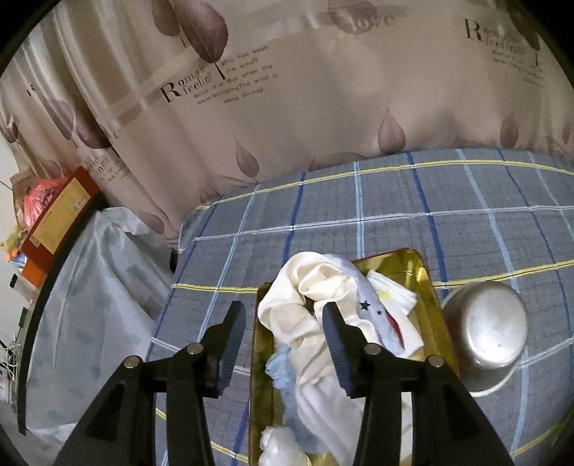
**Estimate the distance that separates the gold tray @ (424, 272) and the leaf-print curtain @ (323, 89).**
29.1 centimetres

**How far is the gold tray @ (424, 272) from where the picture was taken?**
17.0 centimetres

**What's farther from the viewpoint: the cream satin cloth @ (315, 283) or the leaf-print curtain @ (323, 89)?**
the leaf-print curtain

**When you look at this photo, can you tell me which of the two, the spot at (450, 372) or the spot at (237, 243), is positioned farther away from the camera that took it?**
the spot at (237, 243)

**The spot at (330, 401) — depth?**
11.8 centimetres

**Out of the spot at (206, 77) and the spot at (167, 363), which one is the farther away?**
the spot at (206, 77)

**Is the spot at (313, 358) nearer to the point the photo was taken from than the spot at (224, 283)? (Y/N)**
Y

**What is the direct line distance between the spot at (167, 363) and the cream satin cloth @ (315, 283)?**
11.2 centimetres

